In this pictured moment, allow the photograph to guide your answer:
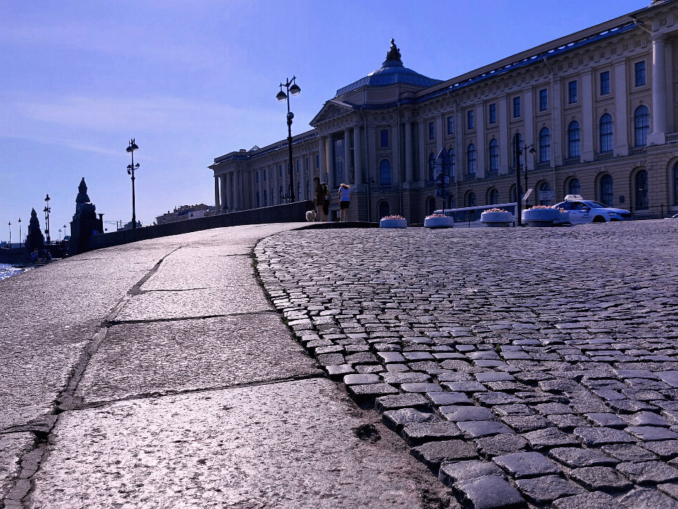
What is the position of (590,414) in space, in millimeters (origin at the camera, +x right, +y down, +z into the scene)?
(1234, 783, 3049)

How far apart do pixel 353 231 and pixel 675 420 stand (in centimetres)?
1545

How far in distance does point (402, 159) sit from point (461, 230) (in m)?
51.0

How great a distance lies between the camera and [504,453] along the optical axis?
252cm

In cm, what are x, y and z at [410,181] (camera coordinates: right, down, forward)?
(766, -783, 6732)

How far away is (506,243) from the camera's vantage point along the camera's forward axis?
13373 mm

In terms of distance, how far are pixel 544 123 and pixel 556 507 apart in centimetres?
5370

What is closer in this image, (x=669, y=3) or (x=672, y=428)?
(x=672, y=428)

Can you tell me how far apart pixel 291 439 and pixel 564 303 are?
4.42 m

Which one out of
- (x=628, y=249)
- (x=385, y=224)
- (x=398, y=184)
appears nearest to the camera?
(x=628, y=249)

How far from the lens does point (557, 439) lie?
269 cm

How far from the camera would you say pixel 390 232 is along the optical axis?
17311 mm

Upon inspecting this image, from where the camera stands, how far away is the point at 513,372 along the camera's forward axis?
3.87 meters

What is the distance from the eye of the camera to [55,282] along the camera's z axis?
808cm

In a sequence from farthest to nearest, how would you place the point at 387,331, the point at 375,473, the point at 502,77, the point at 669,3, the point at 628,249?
the point at 502,77, the point at 669,3, the point at 628,249, the point at 387,331, the point at 375,473

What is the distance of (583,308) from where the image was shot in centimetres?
607

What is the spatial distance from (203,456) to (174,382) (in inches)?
45.5

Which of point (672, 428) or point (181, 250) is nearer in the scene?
point (672, 428)

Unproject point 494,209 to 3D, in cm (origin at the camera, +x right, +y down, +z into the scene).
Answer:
(836, -244, 3353)

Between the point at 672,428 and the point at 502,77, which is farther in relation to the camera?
the point at 502,77

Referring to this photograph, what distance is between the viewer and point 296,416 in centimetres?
307

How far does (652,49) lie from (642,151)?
698 centimetres

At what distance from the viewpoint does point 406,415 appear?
3.01 metres
